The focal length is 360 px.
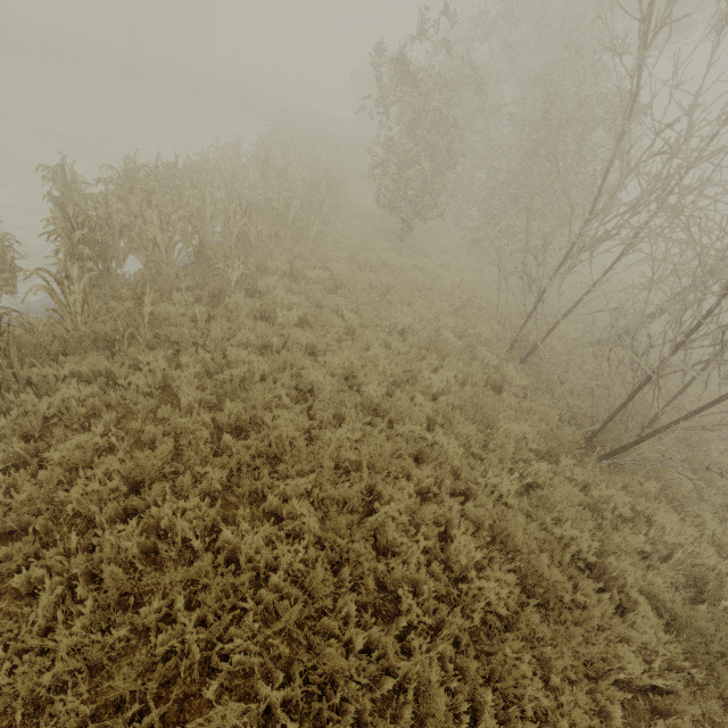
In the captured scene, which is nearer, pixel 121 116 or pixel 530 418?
pixel 530 418

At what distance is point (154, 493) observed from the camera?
433cm

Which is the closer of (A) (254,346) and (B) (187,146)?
(A) (254,346)

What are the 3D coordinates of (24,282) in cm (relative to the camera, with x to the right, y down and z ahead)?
(-705, -169, 756)

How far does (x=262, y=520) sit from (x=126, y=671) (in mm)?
1879

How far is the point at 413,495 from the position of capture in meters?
5.29

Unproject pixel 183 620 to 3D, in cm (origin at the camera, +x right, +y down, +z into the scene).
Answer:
(-170, 242, 343)

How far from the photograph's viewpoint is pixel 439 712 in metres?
3.34

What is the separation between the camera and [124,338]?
6102mm

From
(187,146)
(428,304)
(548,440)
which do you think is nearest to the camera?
(548,440)

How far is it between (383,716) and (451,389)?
16.8 feet

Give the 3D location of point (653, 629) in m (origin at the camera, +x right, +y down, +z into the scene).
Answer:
(3.59, 3.29, 4.51)

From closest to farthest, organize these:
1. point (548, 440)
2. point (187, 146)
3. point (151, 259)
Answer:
point (548, 440) < point (151, 259) < point (187, 146)

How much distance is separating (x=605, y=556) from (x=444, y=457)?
2636 mm

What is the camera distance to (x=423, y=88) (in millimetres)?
11297

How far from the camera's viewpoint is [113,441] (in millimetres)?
4797

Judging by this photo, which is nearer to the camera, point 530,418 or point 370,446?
point 370,446

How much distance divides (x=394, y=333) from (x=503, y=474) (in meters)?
3.99

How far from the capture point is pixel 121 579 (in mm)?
3777

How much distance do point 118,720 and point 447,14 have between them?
15.5 meters
